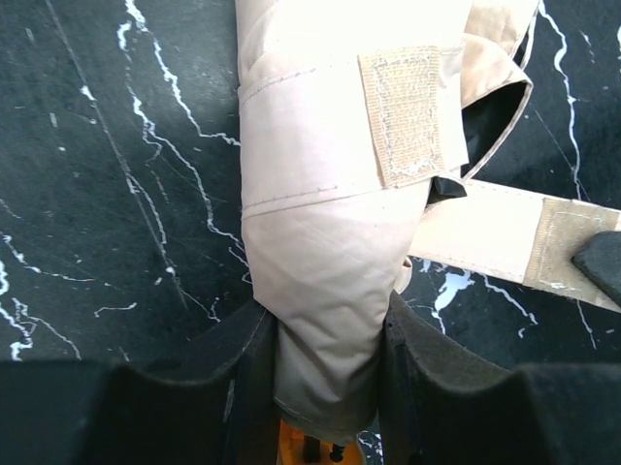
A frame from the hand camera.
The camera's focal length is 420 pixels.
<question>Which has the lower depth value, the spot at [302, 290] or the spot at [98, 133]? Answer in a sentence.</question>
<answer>Of the spot at [302, 290] and the spot at [98, 133], the camera is closer to the spot at [302, 290].</answer>
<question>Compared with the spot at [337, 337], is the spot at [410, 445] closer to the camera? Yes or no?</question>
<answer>yes</answer>
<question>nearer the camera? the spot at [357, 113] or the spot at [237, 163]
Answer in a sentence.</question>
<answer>Of the two, the spot at [357, 113] and the spot at [237, 163], the one nearest the camera is the spot at [357, 113].</answer>
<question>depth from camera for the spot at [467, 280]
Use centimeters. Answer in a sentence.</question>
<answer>Looking through the camera, the spot at [467, 280] is about 16.6 cm away.</answer>
